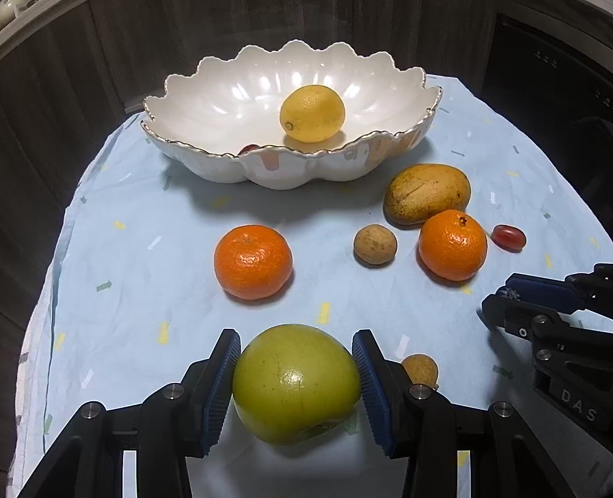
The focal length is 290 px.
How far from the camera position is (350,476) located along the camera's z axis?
0.352ft

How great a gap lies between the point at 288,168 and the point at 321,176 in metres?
0.03

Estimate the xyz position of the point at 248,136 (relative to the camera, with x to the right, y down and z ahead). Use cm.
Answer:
(-6.0, -11.8, 28.4)

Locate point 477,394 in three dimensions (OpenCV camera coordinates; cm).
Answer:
(9.7, 8.0, 12.8)

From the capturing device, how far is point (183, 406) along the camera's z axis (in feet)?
0.22

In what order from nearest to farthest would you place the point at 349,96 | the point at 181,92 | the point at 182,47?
the point at 181,92 < the point at 349,96 < the point at 182,47

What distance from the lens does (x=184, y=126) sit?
26.1 centimetres

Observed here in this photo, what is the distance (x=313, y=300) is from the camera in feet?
0.56

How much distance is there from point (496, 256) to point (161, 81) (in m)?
0.74

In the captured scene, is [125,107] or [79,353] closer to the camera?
[79,353]

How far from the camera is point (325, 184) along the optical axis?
23.7cm

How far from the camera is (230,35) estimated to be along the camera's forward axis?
1.687 ft

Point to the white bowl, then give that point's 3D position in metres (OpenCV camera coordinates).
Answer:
[224,96], at (-0.099, -0.187, 0.312)

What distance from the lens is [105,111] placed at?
559 millimetres

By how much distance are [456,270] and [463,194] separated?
6.8 cm

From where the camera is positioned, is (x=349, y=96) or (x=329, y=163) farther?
(x=349, y=96)

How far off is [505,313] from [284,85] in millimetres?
350

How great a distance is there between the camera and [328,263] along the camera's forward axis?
0.19 meters
